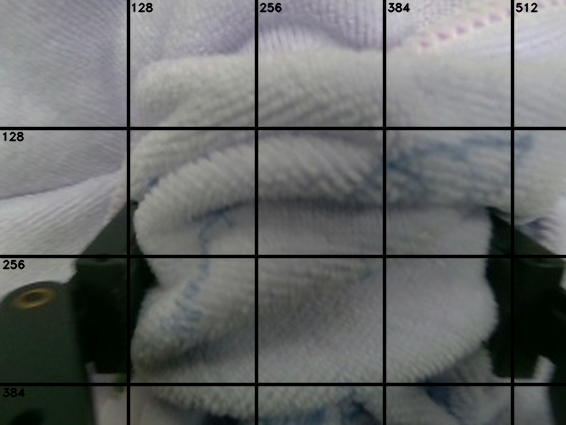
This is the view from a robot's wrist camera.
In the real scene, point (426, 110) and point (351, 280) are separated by 3.5 cm, point to point.
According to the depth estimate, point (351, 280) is 7.6 cm from the camera.
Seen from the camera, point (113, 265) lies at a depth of 7.1 cm.
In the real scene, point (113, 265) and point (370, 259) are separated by 4.9 cm, point to point.
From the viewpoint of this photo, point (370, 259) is 7.6 cm away.
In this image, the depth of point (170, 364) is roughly 7.8 cm.
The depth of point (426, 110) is 7.2 cm.
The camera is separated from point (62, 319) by 6.2 cm.
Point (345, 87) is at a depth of 7.0 cm.
